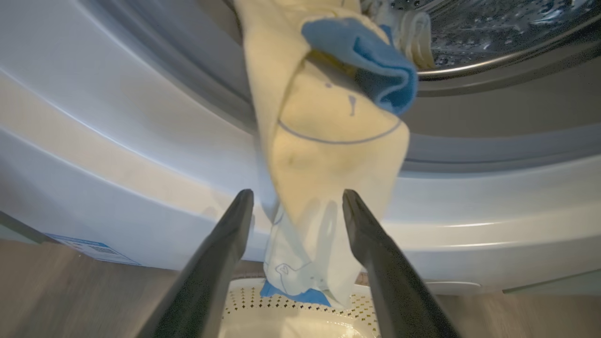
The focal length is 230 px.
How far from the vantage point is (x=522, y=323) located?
1.341ft

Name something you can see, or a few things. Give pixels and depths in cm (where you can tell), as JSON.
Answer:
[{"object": "hanging garment", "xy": [329, 154]}, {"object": "washing machine", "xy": [117, 154], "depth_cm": 12.9}]

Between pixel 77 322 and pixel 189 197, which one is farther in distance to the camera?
pixel 77 322

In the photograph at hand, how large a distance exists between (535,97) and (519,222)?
0.102 metres

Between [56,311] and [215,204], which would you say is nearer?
[215,204]

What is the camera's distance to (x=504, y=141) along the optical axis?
11.2 cm

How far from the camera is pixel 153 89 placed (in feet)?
0.333

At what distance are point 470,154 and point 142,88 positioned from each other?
16.8 centimetres

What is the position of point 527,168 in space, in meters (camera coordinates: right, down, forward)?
(0.135, 0.003, 0.130)

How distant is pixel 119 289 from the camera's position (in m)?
0.321

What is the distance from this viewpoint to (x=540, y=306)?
439mm

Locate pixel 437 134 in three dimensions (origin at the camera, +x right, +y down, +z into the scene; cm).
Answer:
(6.9, -1.5, 11.5)

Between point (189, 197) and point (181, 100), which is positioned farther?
point (189, 197)

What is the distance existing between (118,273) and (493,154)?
466 mm

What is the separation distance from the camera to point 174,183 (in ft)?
0.487

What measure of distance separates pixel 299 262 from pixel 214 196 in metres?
0.073

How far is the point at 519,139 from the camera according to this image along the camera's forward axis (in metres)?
0.110

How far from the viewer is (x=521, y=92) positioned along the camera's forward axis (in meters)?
0.107
